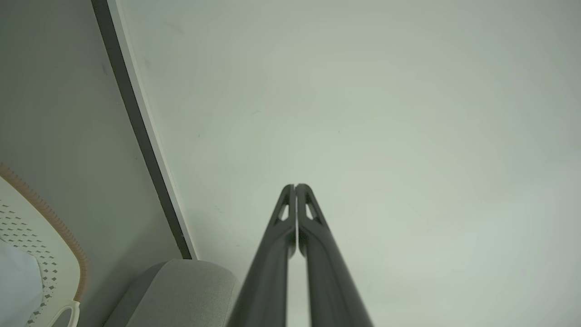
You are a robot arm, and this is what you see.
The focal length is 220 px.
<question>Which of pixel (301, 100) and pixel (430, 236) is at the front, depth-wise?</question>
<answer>pixel (301, 100)</answer>
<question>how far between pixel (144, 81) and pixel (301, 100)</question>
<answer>42.8 centimeters</answer>
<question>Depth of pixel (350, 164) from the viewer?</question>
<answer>69.0 centimeters</answer>
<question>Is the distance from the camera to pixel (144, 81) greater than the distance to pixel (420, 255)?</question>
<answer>no</answer>
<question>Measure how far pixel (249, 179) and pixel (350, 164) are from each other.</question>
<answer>32.9 centimeters</answer>
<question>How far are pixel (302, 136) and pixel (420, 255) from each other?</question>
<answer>69.5 centimeters</answer>
